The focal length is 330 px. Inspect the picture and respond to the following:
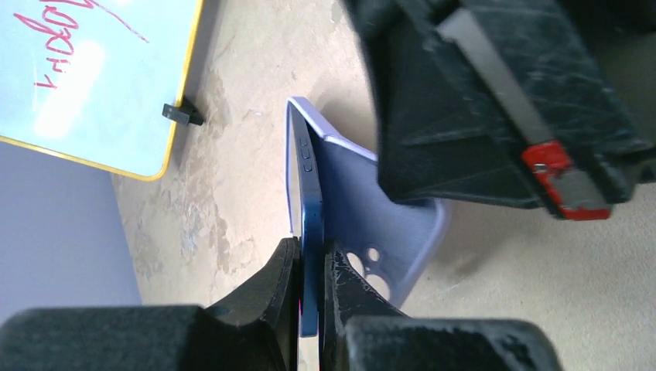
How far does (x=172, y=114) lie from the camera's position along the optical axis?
344 mm

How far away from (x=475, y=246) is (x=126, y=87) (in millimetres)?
360

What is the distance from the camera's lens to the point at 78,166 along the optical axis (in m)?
0.631

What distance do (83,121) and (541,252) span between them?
0.428 meters

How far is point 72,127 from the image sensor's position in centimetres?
35.4

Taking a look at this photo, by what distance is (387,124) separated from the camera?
11.5 cm

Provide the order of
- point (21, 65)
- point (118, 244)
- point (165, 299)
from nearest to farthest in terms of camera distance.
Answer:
point (21, 65), point (165, 299), point (118, 244)

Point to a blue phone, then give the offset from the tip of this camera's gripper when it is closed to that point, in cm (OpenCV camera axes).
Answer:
[311, 232], offset (0.0, -1.0, -3.1)

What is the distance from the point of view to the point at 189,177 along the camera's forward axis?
396 mm

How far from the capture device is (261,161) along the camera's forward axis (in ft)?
0.981

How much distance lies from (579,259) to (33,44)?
462mm

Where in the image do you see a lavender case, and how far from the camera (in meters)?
(371, 223), 0.156 meters

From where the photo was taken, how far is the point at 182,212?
416 mm

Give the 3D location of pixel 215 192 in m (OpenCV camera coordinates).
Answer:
(-0.127, 0.004, 0.358)

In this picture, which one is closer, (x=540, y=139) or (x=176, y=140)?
(x=540, y=139)

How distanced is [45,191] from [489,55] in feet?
2.435

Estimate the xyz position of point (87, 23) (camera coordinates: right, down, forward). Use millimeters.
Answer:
(-232, -156, 311)

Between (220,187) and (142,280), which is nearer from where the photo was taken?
(220,187)

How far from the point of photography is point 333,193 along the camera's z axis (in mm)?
167
